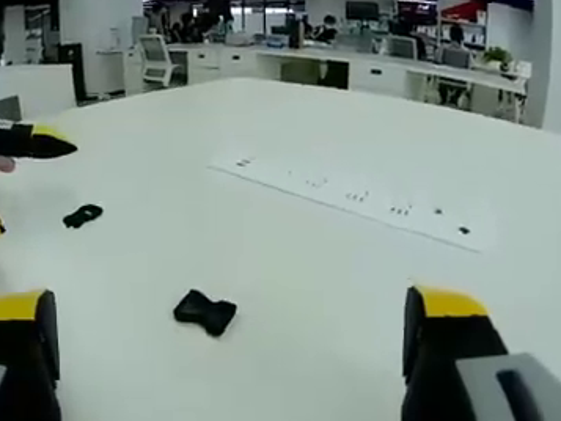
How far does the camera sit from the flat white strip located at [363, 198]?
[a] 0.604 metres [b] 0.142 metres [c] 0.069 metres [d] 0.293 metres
[d]
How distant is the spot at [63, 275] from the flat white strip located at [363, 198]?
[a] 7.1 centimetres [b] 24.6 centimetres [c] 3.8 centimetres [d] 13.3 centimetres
[b]
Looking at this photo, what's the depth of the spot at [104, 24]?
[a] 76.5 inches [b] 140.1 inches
[b]
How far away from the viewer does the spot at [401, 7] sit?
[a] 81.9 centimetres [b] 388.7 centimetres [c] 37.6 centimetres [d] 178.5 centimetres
[b]
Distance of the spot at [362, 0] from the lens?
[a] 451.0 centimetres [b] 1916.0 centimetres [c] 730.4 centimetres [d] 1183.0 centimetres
[a]
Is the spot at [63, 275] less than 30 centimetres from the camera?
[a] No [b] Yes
[b]
